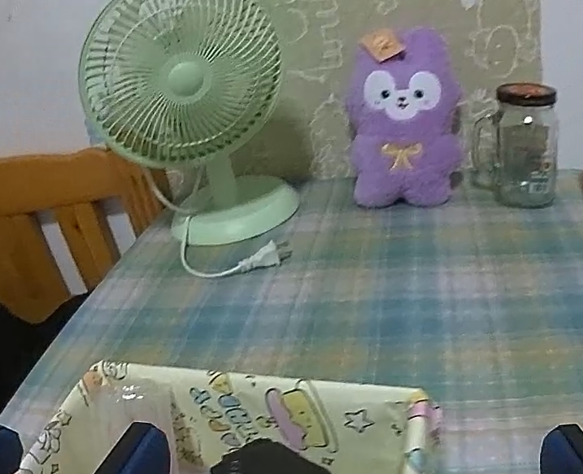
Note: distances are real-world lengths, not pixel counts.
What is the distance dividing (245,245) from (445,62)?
1.095 ft

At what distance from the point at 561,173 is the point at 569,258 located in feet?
0.757

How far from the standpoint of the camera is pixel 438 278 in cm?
46.4

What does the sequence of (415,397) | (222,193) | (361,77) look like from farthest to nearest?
(222,193)
(361,77)
(415,397)

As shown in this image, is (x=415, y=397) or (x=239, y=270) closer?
(x=415, y=397)

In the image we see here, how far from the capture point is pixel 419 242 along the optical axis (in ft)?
1.733

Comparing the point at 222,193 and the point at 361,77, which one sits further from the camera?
the point at 222,193

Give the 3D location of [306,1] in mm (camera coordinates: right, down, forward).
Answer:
(13, -315, 616)

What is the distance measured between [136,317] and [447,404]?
0.327m

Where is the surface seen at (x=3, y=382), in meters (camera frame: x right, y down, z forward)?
(-0.522, 0.239, 0.761)

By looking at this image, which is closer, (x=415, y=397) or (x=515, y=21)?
(x=415, y=397)

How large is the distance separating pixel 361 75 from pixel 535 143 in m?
0.227

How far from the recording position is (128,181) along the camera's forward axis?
0.759 m

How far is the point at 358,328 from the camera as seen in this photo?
1.390ft

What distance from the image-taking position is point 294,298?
48.1 cm

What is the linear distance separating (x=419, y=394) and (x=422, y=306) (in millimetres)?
222

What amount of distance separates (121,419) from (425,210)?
0.435m

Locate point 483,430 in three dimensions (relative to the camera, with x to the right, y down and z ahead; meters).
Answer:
(0.128, 0.129, 0.301)

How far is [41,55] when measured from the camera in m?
0.719

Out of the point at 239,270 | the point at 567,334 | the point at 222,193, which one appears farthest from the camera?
the point at 222,193

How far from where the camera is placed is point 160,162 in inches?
21.13

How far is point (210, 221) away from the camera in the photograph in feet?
2.064

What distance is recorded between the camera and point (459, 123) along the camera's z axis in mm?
632
